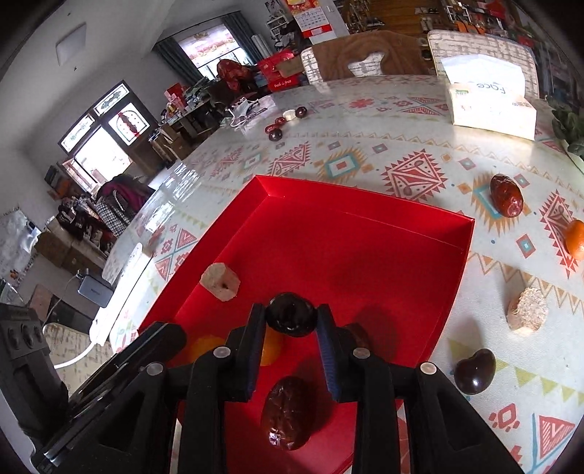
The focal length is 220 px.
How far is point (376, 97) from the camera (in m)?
0.342
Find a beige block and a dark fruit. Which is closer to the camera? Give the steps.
Beige block: pixel (218, 279), depth: about 19.9 cm
Dark fruit: pixel (291, 315), depth: about 11.1 cm
Depths: 11.1 < 19.9
Answer: dark fruit
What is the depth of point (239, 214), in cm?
26.0
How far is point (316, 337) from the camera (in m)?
0.154
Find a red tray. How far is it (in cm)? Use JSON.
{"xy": [386, 260], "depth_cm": 16.2}
